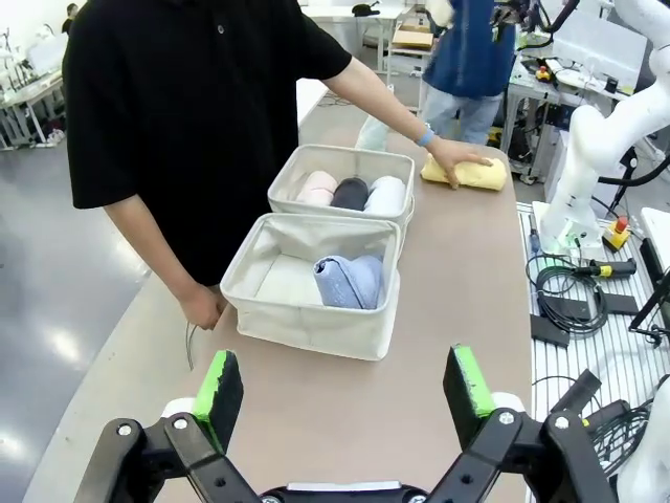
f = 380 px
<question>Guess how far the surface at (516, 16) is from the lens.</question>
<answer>28.2 inches or so.</answer>
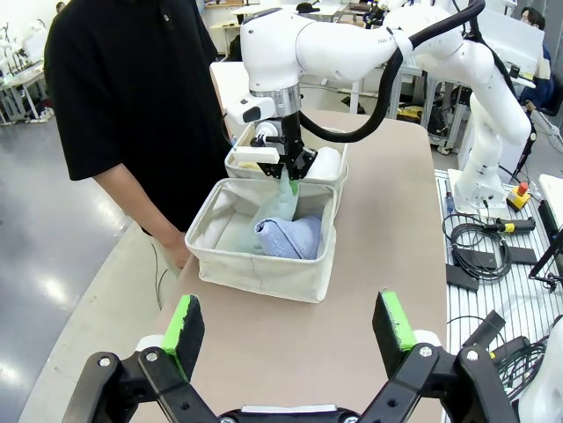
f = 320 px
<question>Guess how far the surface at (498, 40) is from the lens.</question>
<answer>63.2 inches or so.</answer>
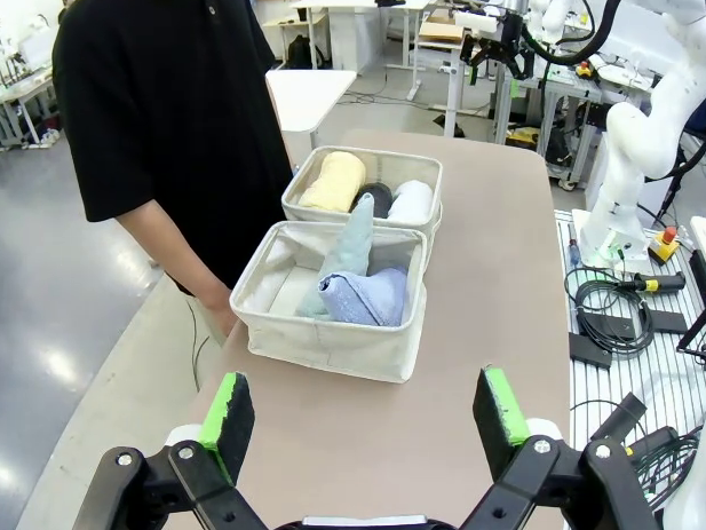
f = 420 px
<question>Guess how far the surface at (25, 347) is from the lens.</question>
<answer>68.7 inches or so.</answer>
